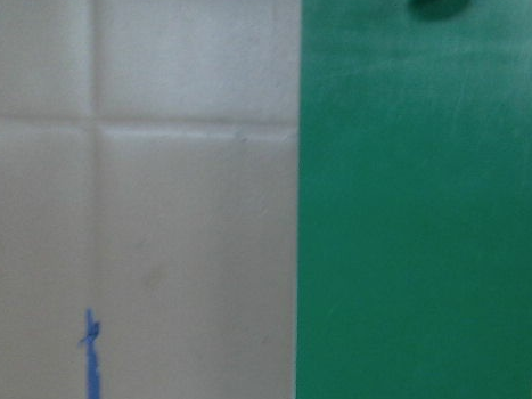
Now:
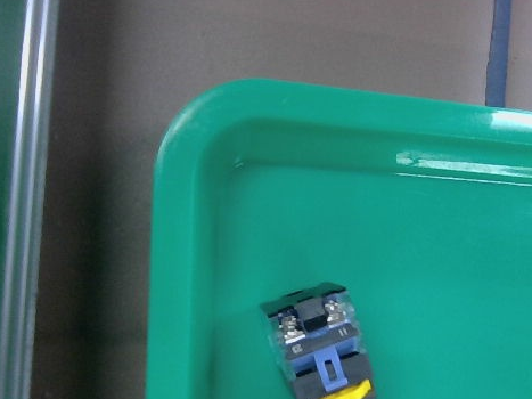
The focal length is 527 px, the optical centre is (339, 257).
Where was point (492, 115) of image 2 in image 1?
out of view
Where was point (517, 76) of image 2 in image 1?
out of view
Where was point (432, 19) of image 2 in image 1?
out of view
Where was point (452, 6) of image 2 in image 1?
out of view
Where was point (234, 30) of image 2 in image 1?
out of view
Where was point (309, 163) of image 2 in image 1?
out of view
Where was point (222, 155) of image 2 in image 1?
out of view
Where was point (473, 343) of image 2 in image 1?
out of view
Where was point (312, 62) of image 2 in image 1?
out of view
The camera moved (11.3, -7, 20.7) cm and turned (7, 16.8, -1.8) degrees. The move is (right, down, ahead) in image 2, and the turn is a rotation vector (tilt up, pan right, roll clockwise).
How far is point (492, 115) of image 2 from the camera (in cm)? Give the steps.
Match in image 1: out of view, so can't triangulate
Depth by eye ≈ 20.3 cm
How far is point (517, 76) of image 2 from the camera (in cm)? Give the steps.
Match in image 1: out of view, so can't triangulate
Depth by eye ≈ 24.6 cm
